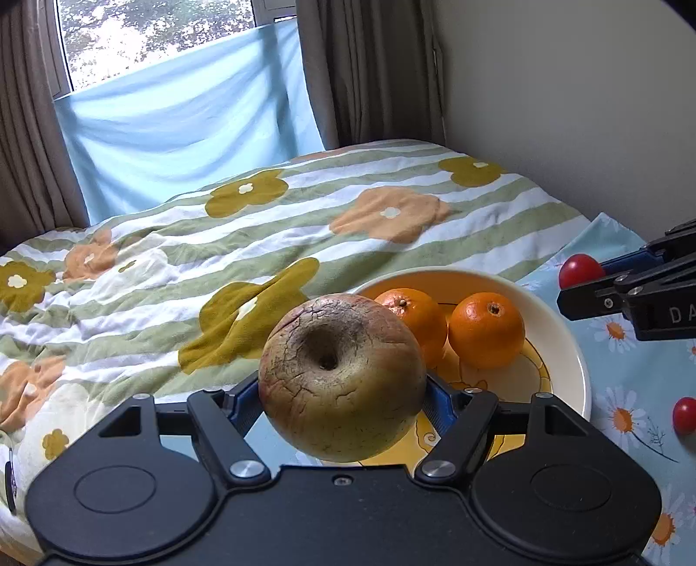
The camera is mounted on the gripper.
Question: Which is more close to camera, the bowl or the apple?
Answer: apple

Question: In this image, is the apple narrower than 5.7 inches?
Answer: yes

